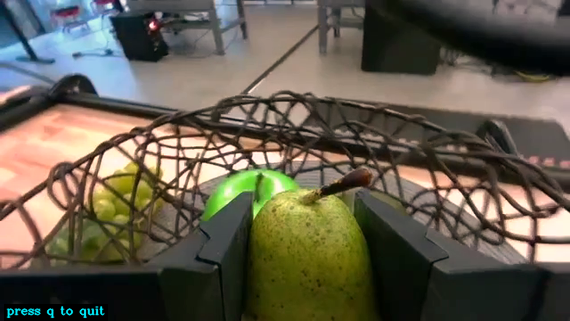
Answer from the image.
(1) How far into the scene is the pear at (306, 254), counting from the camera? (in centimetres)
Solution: 8.0 cm from the camera.
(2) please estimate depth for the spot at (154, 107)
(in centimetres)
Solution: 46.6 cm from the camera.
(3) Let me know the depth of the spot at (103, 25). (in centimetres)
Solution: Approximately 383.5 cm.
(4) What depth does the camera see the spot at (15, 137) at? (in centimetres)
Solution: It's 46.0 cm away.
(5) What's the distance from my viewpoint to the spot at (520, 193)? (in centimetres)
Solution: 26.9 cm from the camera.
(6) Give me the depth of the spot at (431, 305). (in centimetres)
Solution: Depth: 6.1 cm.
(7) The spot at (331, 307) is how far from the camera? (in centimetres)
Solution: 7.7 cm from the camera.
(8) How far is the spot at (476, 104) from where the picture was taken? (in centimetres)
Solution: The camera is 188.4 cm from the spot at (476, 104).
